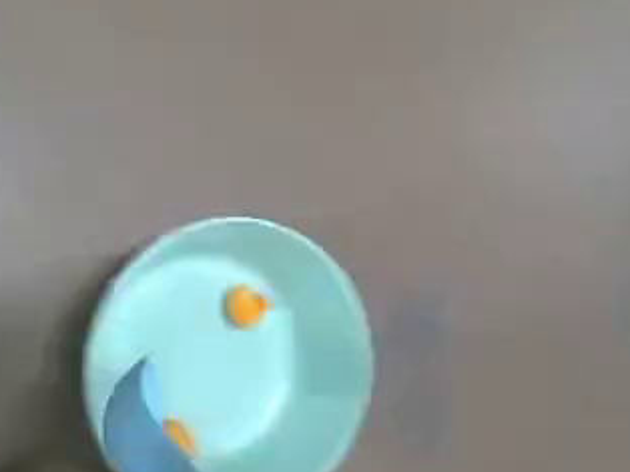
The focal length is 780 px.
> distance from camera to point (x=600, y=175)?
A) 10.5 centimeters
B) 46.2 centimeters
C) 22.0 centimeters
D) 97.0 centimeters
B
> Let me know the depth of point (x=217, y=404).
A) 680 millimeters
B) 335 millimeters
B
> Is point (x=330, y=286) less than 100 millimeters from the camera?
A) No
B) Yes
A
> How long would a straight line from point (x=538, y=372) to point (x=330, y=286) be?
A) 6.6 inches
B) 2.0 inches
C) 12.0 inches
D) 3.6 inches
A
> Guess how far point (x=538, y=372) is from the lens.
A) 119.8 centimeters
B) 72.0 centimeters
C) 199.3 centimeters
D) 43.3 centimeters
D
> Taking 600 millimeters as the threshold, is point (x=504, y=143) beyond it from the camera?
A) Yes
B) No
B
